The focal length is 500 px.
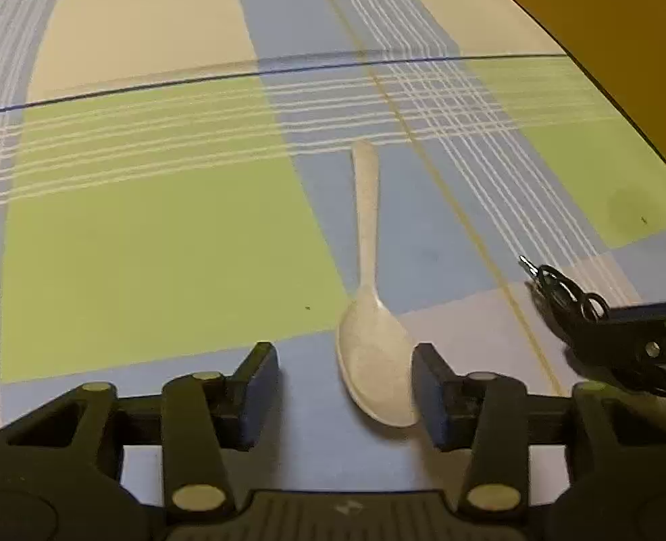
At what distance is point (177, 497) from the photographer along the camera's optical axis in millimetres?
64

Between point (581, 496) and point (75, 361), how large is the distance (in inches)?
6.98

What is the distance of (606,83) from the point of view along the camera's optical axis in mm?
323

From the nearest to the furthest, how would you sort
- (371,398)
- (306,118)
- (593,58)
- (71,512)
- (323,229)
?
1. (71,512)
2. (371,398)
3. (323,229)
4. (306,118)
5. (593,58)

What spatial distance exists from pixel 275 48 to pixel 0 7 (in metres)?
0.239

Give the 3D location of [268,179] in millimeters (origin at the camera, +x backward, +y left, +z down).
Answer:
(-237, 31, -43)

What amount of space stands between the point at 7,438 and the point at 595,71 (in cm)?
40.9

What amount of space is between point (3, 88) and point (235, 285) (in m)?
0.207

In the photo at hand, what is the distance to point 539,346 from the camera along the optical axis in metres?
0.204

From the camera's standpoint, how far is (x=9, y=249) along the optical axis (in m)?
0.196

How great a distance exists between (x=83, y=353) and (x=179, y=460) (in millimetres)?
127

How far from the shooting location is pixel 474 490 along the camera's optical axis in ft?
0.216

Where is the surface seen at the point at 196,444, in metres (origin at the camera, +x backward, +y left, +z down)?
(-0.078, 0.023, 0.029)

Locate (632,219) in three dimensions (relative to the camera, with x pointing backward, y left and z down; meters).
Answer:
(-0.256, -0.175, -0.027)

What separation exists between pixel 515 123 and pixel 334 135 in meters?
0.118

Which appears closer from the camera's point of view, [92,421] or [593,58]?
[92,421]

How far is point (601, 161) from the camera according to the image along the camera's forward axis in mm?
282

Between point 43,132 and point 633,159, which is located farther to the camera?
point 633,159

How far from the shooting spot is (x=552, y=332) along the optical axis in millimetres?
208

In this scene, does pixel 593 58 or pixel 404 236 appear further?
pixel 593 58

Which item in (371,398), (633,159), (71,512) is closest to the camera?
(71,512)

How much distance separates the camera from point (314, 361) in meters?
0.190

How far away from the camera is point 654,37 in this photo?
0.866 ft
